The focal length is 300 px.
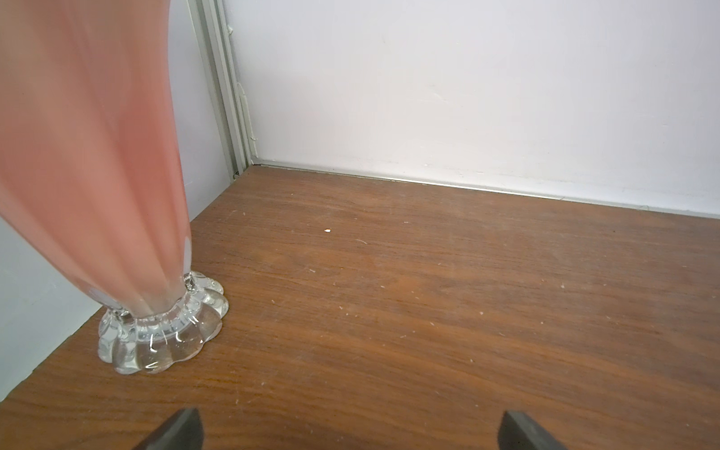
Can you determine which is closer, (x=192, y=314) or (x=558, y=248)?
(x=192, y=314)

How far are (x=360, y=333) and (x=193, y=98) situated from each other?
37.4 cm

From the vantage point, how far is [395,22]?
16.09 inches

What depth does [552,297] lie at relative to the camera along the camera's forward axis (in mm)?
286

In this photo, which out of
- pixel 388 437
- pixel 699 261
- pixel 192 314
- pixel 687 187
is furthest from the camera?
pixel 687 187

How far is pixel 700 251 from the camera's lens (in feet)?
1.164

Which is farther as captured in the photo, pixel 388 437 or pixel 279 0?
pixel 279 0

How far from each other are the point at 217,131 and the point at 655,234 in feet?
1.996

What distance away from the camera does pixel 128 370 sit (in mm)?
226

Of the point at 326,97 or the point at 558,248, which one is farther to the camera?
the point at 326,97

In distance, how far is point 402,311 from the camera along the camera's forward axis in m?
0.270

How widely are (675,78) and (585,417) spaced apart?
388 mm

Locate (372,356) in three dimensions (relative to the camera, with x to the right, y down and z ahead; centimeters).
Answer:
(1.0, 9.9, 23.5)

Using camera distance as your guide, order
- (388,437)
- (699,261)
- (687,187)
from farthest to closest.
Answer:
(687,187) > (699,261) > (388,437)

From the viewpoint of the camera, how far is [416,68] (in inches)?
16.85

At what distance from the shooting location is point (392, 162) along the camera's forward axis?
494mm

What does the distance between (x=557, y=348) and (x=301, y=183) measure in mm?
374

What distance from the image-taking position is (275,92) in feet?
1.590

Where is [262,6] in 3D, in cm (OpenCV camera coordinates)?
(-13.8, -28.5, 43.3)

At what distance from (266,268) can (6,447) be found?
21.3 centimetres

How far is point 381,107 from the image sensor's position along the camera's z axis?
0.461 meters

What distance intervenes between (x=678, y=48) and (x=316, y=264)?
45.6cm

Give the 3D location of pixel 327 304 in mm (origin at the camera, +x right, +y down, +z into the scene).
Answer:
(-30, 71, 278)
